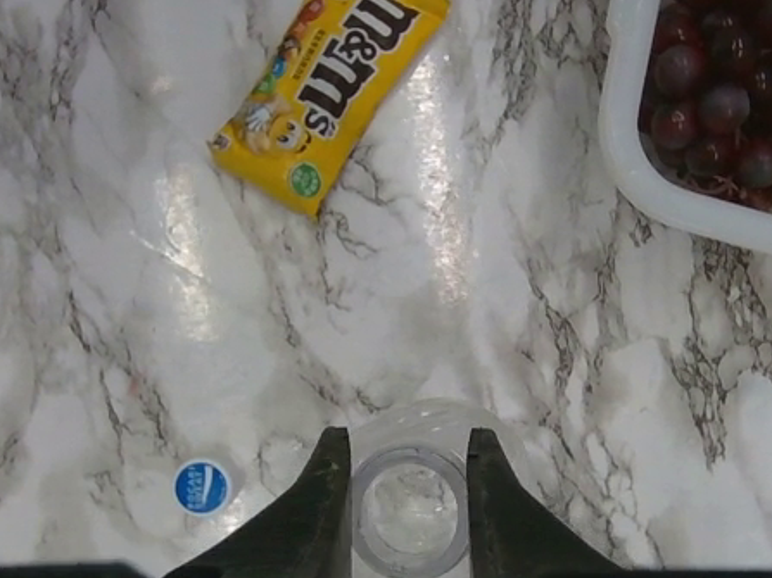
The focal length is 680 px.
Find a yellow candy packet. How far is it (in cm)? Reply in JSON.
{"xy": [370, 14], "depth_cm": 31.6}
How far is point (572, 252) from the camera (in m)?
0.34
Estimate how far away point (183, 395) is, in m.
0.33
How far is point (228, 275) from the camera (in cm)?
33.4
